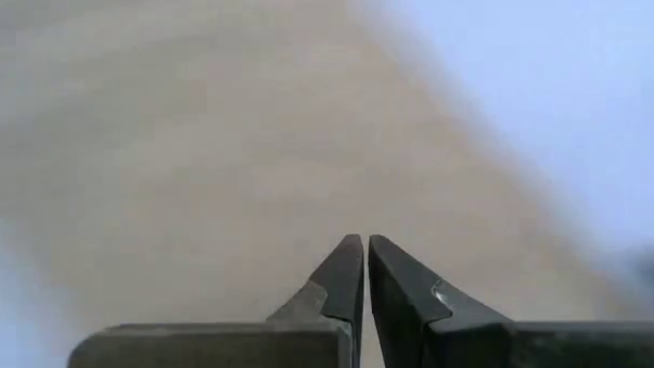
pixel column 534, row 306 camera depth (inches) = 8.5
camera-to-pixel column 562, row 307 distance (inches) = 8.8
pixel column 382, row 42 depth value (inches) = 8.9
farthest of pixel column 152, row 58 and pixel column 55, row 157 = pixel column 152, row 58
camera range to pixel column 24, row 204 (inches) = 5.5
